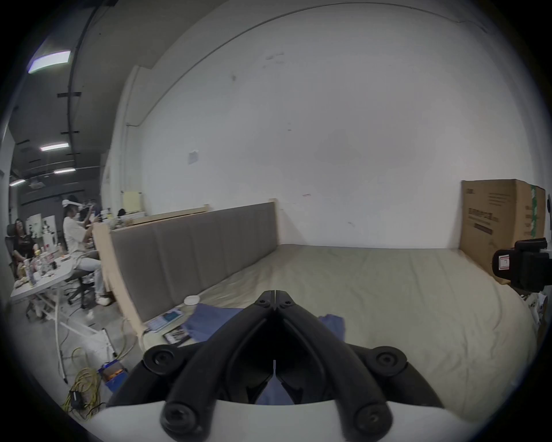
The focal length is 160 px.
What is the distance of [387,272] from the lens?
0.651 metres

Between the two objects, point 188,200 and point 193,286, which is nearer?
point 193,286

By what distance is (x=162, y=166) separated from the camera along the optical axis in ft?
7.681

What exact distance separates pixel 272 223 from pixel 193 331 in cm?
94.5

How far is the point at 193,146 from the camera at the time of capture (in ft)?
5.898

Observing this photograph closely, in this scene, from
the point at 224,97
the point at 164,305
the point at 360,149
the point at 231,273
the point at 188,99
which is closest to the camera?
the point at 164,305

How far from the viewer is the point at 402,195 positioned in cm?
86.4

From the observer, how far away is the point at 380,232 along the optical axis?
97.8 centimetres

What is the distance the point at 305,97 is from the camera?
104.1 cm

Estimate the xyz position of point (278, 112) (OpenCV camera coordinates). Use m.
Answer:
(0.016, -0.915, 1.182)

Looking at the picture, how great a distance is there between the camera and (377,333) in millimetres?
331

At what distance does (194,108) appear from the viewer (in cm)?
169.9

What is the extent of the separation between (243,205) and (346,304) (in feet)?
4.151

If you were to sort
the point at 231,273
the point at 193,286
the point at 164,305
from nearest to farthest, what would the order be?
the point at 164,305, the point at 193,286, the point at 231,273

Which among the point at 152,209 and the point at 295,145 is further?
the point at 152,209

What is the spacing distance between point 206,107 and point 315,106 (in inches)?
54.88

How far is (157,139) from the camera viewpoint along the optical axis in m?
2.406

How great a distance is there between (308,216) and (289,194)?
8.90 inches

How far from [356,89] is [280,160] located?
0.837 metres

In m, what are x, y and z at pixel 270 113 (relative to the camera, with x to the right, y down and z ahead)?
(-0.050, -0.932, 1.216)

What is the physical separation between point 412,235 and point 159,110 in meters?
4.400

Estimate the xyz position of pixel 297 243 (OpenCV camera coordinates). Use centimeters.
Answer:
(17.5, 17.3, 131.7)

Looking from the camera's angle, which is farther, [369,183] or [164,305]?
[369,183]
